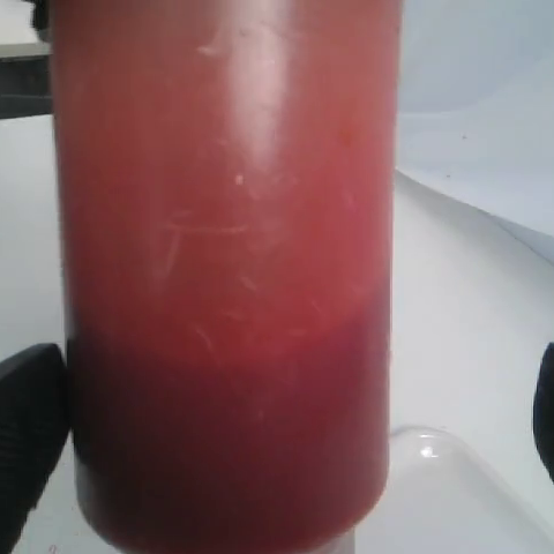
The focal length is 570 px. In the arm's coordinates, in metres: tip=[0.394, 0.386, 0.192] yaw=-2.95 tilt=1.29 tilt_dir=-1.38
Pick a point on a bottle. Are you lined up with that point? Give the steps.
Bottle: at (225, 231)
Spot straight below the gripper: (299, 415)
Gap right in the picture ≈ -0.014 m
Gap up in the picture ≈ -0.003 m
Picture right, in the arm's axes = (cos(yaw), sin(yaw)) = (cos(-2.95), sin(-2.95)) = (-0.982, -0.190)
Picture up, in the arm's axes = (-sin(yaw), cos(yaw)) = (0.190, -0.982)
Move = gap right × picture right + gap up × picture up = -0.014 × (-0.982, -0.190) + (-0.003) × (0.190, -0.982) = (0.013, 0.006) m
Target = tip + move = (0.394, 0.386) + (0.013, 0.006) = (0.407, 0.392) m
Distance to move = √(0.013² + 0.006²) = 0.014 m
Lined up (within 0.02 m)? 0.014 < 0.02, so yes
